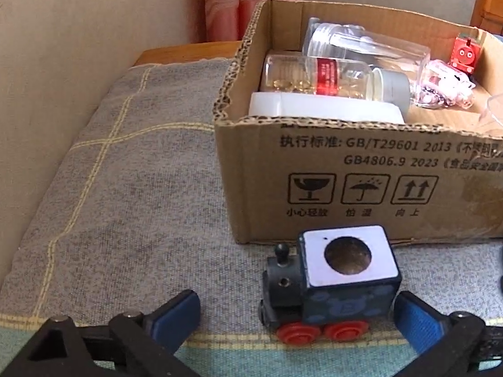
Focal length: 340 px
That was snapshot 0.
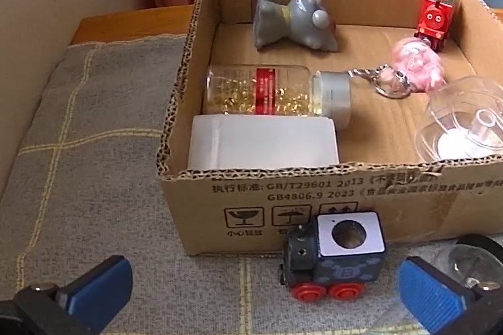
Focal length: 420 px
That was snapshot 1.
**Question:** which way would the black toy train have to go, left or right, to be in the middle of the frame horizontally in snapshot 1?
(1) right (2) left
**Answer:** 2

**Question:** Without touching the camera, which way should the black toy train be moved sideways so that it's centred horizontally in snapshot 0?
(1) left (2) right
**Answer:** 1

